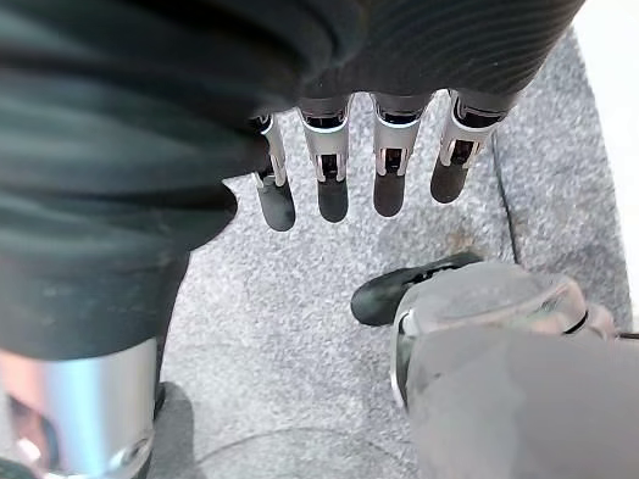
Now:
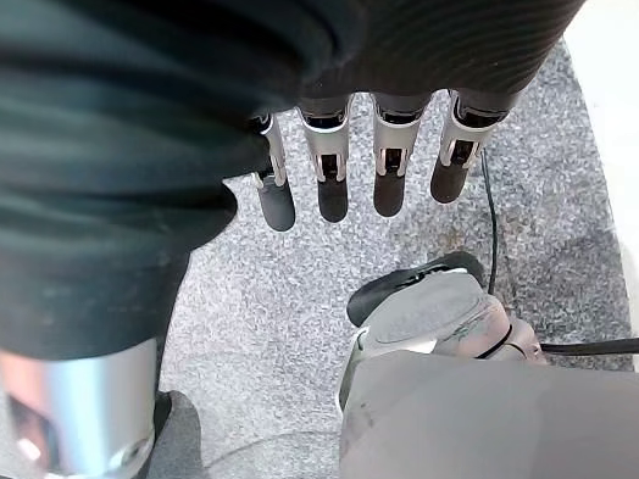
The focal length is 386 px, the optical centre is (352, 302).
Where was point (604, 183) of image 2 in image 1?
[613, 190]
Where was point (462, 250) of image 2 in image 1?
[470, 250]
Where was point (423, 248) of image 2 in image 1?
[431, 246]
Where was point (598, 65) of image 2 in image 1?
[612, 73]
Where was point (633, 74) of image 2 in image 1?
out of view
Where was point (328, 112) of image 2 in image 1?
on the gripper
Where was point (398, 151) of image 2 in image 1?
on the gripper
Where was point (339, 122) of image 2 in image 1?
on the gripper
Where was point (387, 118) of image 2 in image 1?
on the gripper
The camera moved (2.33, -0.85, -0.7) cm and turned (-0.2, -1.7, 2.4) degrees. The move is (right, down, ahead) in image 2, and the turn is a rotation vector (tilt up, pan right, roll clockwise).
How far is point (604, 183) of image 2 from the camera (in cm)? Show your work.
Match in image 1: (613, 190)
Lens distortion: small
With the camera's turn undone = (613, 190) rotated by (0.2, 1.7, -2.4) degrees = (625, 175)
Parallax in x = 625 - 604 = 21 px
Pixels from centre = 625 - 352 = 273 px
Depth = (focal length * move right - pixels from centre * move ahead) / parallax = (386 * 2.33 - 273 * (-0.7)) / 21 = (899.38 - (-191.1)) / 21 = 1090.48 / 21 = 51.9 cm
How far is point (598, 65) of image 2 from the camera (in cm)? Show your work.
Match in image 1: (612, 73)
Lens distortion: small
With the camera's turn undone = (612, 73) rotated by (0.2, 1.7, -2.4) degrees = (619, 55)
Parallax in x = 619 - 598 = 21 px
Pixels from centre = 619 - 352 = 267 px
Depth = (focal length * move right - pixels from centre * move ahead) / parallax = (386 * 2.33 - 267 * (-0.7)) / 21 = (899.38 - (-186.9)) / 21 = 1086.28 / 21 = 51.7 cm
